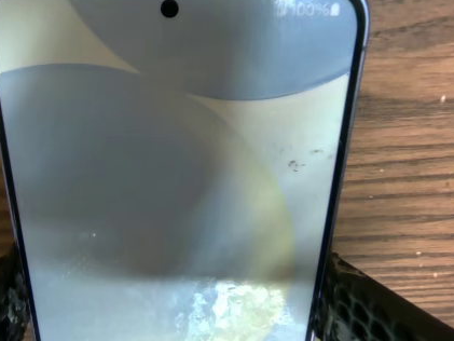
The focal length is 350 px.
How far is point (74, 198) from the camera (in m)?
0.08
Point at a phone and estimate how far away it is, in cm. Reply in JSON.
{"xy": [176, 81], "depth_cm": 7.0}
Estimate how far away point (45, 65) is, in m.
0.07
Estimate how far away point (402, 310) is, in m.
0.06
